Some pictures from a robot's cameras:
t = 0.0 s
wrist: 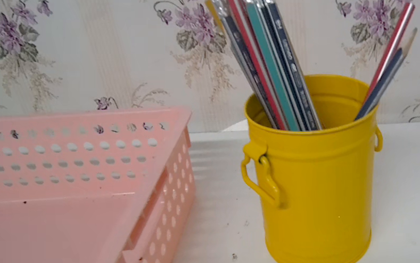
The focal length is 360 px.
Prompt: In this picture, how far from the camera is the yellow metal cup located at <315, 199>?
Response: 22.9 centimeters, roughly.

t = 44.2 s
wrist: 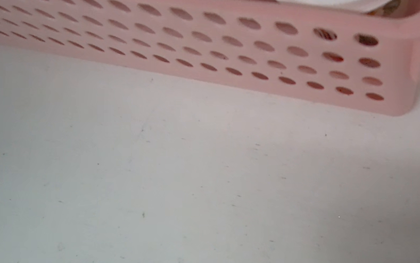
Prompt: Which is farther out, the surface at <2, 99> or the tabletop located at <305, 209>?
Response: The more distant is the surface at <2, 99>.

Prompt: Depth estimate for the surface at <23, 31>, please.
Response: Looks like 26.2 centimeters.

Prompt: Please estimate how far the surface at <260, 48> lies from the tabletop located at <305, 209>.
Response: Around 7.6 centimeters, point to point.

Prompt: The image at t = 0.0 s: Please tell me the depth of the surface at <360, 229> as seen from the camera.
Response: The surface at <360, 229> sits about 24.8 centimeters away.

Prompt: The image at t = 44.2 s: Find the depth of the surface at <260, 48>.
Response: About 15.6 centimeters from the camera.

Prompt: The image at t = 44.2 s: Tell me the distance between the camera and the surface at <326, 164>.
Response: That's 17.8 centimeters.

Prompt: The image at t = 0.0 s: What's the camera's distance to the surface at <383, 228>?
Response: 27.7 centimeters.

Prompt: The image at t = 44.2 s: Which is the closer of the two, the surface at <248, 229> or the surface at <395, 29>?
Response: The surface at <395, 29> is closer to the camera.

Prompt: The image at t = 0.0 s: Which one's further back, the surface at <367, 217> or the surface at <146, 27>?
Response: The surface at <146, 27>.

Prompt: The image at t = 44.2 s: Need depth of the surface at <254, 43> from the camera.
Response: Roughly 15.3 centimeters.

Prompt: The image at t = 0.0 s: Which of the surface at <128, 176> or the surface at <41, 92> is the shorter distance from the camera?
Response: That would be the surface at <128, 176>.

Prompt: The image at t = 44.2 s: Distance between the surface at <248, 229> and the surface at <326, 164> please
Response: Roughly 5.2 centimeters.

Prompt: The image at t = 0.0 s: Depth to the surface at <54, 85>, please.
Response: Somewhere near 57.8 centimeters.

